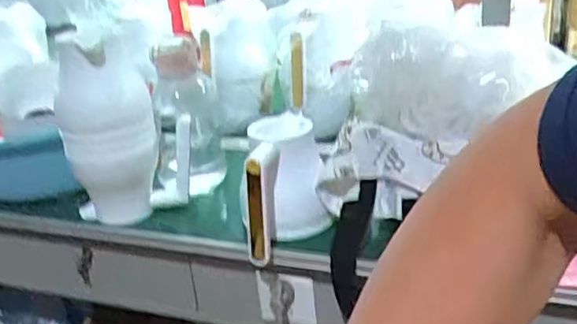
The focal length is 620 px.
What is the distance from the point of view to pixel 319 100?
1.189 meters

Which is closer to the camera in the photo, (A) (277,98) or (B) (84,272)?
(B) (84,272)

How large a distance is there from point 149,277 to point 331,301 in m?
0.325

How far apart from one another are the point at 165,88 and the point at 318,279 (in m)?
0.397

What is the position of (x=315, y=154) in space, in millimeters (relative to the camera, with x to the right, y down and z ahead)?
(37, -11, 857)

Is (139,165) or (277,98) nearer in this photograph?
(139,165)

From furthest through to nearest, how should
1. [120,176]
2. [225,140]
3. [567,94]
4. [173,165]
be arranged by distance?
[225,140] > [173,165] > [120,176] > [567,94]

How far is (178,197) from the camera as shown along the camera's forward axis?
3.256 feet

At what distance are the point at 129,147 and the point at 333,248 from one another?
1.146 feet

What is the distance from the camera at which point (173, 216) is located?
3.275 ft

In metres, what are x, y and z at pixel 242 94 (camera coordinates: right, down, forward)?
(-0.099, -0.143, 1.332)

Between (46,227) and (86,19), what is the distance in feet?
1.701

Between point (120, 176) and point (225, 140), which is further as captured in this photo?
point (225, 140)

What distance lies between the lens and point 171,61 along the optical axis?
997 millimetres

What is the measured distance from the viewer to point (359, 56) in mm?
806

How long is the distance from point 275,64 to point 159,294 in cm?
69.4

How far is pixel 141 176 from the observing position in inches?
37.44

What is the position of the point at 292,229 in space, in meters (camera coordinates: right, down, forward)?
(0.006, 0.095, 0.879)

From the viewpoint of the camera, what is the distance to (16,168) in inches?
41.39

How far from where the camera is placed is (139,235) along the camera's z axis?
3.096 feet

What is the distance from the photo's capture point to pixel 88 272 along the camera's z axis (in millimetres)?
1044

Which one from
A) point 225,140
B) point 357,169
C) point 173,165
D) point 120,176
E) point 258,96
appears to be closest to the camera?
point 357,169

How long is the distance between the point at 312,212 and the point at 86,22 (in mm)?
745
